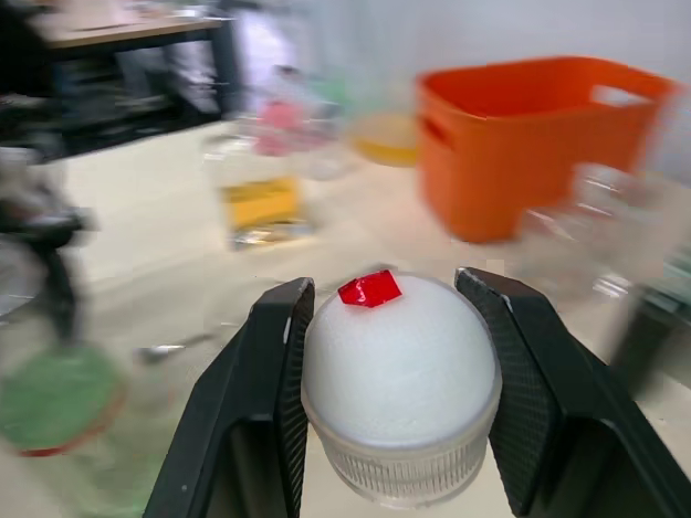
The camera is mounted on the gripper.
Estimate the extra distance from the camera to the surface at (x=630, y=317) compared with the surface at (x=440, y=458). Answer in a sentence.
My estimate is 8.3 inches.

From the viewpoint of this shot, is the surface at (x=632, y=351) under 8 inches away?
No.

Tell me if the surface at (x=505, y=455) is nearer to the camera than 2 inches.
No.

Let me know the depth of the surface at (x=474, y=299). Tell me briefly.
3.6 inches or so.

What's the distance from my viewpoint to the surface at (x=592, y=230)? Tell me briefly.
About 14.2 inches.

Guess how far the surface at (x=343, y=351) is from the lens. Answer in a sentence.
That's 3.1 inches.

